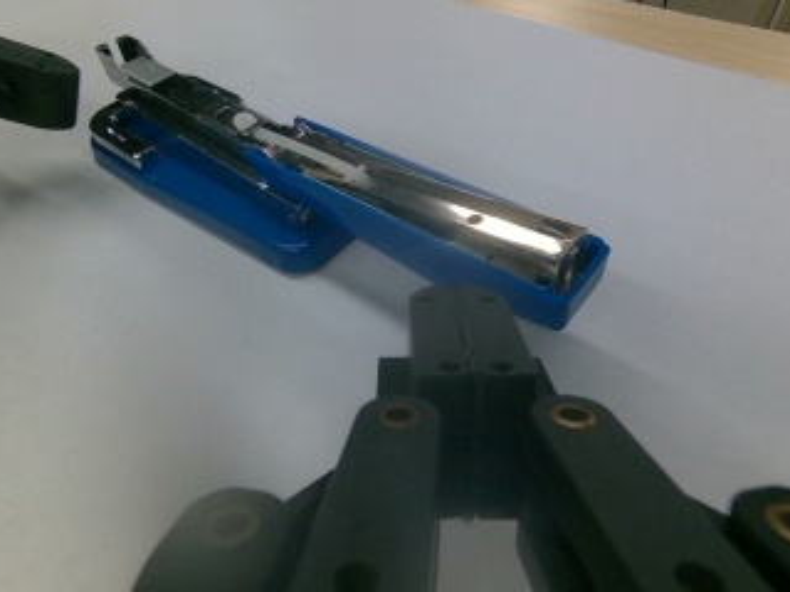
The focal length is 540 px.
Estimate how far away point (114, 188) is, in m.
0.216
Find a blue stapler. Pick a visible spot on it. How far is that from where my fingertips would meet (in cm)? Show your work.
Where the fingertips would meet: at (446, 326), depth ~ 11.2 cm
Blue stapler: at (295, 191), depth ~ 16.8 cm
Forward = object depth - fingertip depth = 16.8 - 11.2 = 5.6 cm
Right of the fingertips ~ -4.3 cm
Down from the fingertips ~ -3.9 cm
Distance = sqrt(forward**2 + right**2 + down**2) = sqrt(5.6**2 + (-4.3)**2 + (-3.9)**2) = 8.1 cm
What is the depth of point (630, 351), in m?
0.150
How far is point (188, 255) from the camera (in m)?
0.188
